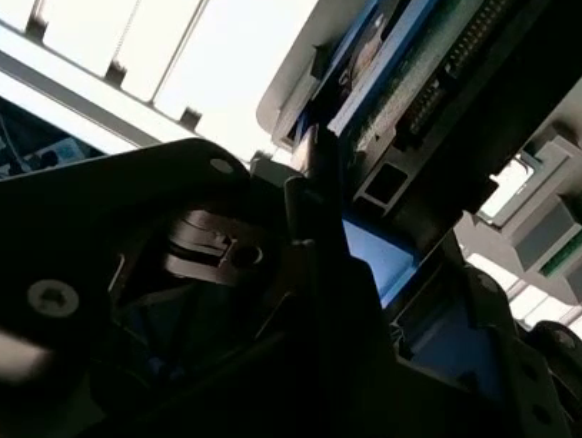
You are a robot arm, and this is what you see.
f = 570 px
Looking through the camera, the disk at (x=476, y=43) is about 11.1 centimeters away.
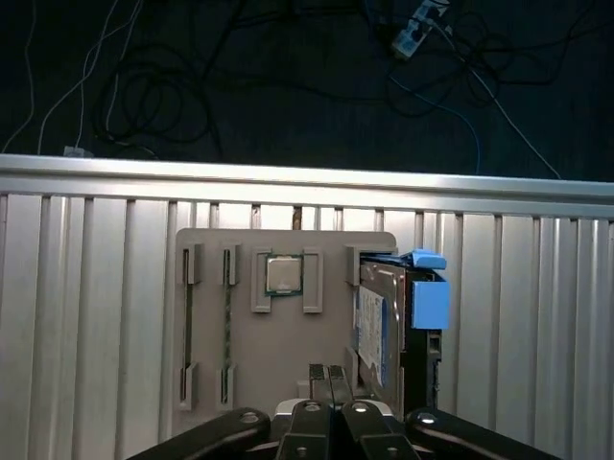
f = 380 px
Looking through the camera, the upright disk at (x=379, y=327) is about 25.8 centimeters away.
